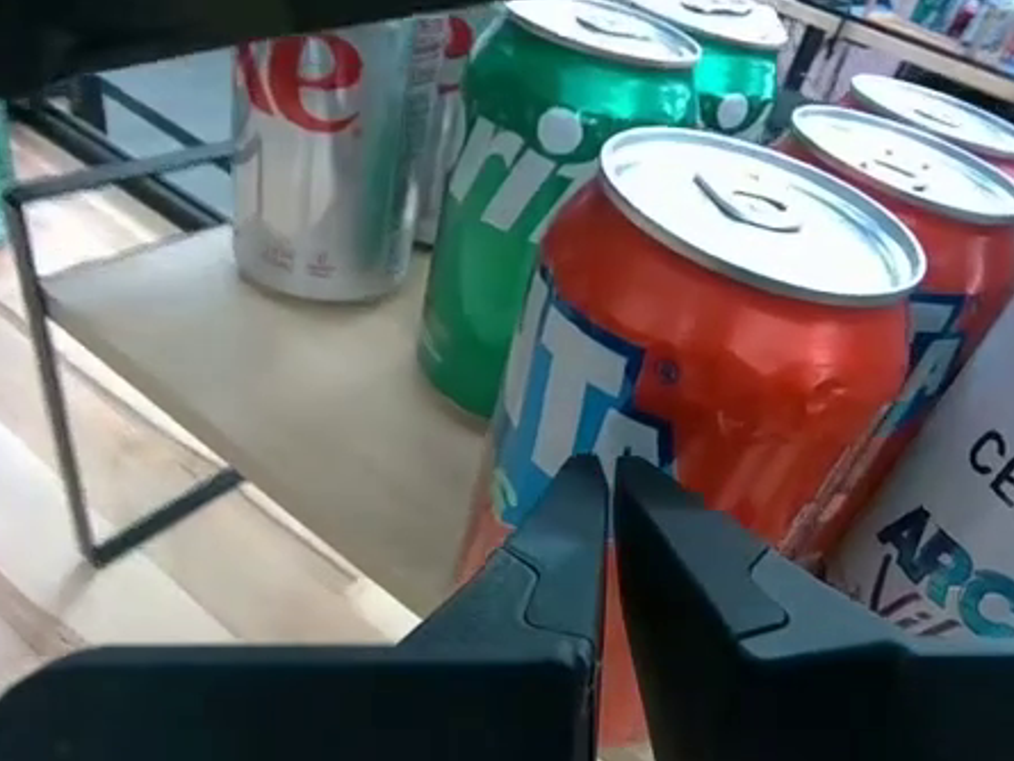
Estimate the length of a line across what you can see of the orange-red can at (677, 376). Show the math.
Real size ~ 5.7 cm
Opposite edges: (518, 336), (869, 425)
Size in pixels = sqrt((869 - 518)**2 + (425 - 336)**2) = 362 px
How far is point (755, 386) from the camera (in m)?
0.10
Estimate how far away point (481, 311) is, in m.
0.21
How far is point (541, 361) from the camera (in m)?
0.12
